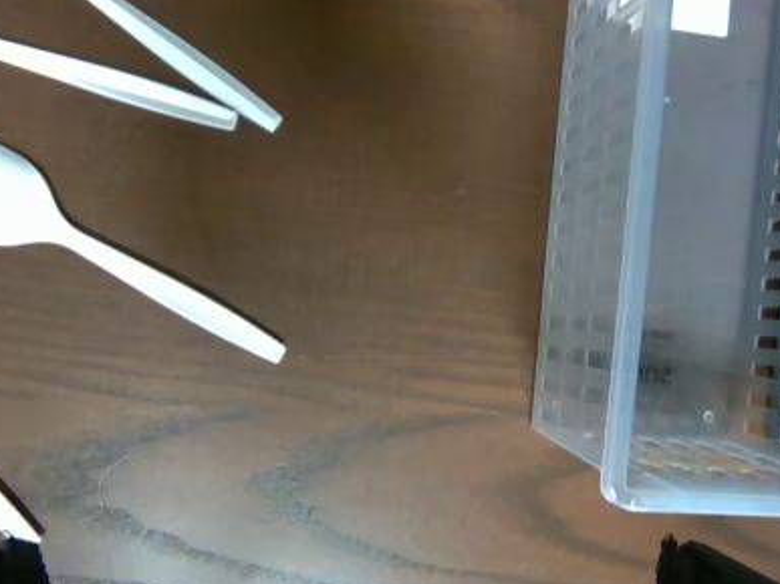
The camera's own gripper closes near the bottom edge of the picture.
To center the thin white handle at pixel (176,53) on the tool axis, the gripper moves 6.9 centimetres to the left and 6.2 centimetres up.
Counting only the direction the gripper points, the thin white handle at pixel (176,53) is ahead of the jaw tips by 22.0 centimetres.
